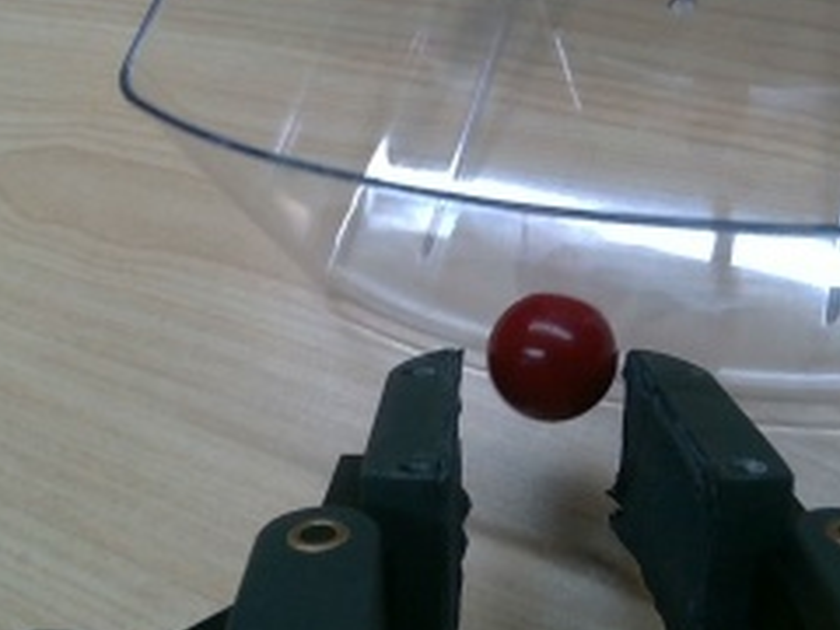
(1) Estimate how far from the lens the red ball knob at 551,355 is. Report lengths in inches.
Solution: The depth of the red ball knob at 551,355 is 3.3 in.
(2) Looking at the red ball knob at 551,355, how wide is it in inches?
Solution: From the image, the width of the red ball knob at 551,355 is estimated at 0.6 in.
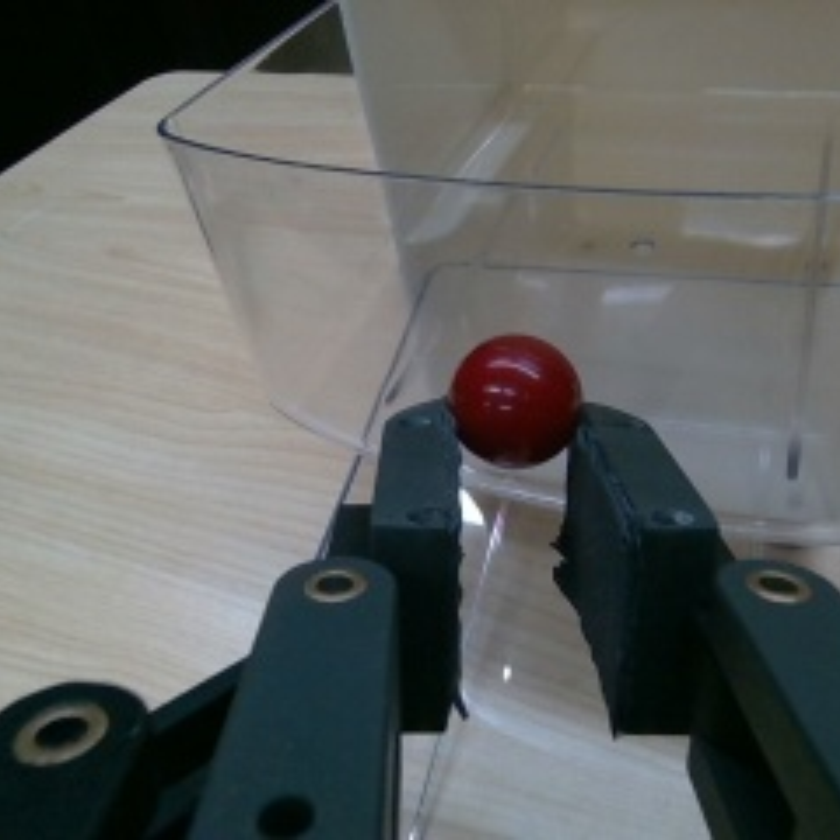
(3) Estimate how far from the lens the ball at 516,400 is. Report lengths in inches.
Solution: The depth of the ball at 516,400 is 4.1 in.
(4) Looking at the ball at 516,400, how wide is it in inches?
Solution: From the image, the width of the ball at 516,400 is estimated at 0.7 in.
